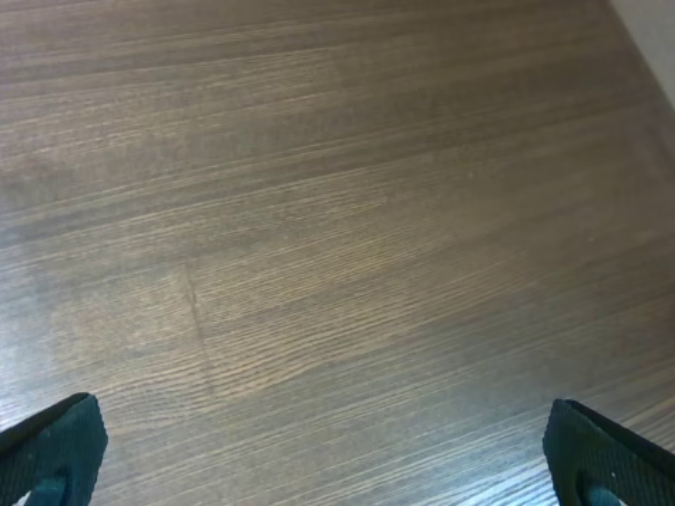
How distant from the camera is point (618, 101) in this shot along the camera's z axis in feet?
1.476

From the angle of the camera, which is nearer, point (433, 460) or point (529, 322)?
point (433, 460)

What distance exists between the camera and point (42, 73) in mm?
344

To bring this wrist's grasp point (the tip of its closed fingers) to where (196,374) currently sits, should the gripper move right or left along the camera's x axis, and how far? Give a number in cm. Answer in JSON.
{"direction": "left", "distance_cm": 9.3}

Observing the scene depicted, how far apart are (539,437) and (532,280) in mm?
121

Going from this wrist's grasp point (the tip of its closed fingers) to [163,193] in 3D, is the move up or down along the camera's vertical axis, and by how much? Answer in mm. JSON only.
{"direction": "up", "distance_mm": 79}

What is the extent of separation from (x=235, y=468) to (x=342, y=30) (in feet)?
1.209

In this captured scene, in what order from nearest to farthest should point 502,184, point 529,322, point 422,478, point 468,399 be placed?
point 422,478, point 468,399, point 529,322, point 502,184

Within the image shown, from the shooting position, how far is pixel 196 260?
32.9 centimetres

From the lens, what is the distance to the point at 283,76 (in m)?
0.385

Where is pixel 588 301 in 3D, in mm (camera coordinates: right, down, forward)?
(208, 40, 382)

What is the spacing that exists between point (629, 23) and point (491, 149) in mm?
236

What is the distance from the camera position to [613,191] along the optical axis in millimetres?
418

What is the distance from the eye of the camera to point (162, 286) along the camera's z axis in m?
0.319

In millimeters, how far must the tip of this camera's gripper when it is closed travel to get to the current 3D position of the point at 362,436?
242

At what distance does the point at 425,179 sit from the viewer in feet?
1.260

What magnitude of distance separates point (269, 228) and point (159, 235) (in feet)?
0.262

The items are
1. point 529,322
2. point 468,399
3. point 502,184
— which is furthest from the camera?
point 502,184

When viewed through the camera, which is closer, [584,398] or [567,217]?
[584,398]

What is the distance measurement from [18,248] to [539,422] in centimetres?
39.6

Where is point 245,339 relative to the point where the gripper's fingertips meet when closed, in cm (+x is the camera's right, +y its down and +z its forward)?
(-6.2, 2.6, 22.6)

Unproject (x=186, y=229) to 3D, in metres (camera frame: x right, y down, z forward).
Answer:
(-0.112, -0.017, 0.333)

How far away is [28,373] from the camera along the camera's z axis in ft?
0.944

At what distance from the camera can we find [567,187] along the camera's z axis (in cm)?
41.0

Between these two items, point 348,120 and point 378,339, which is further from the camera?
point 348,120

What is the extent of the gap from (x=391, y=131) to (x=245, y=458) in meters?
0.278

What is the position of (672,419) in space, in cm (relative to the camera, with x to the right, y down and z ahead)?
(26.6, 13.2, 36.7)
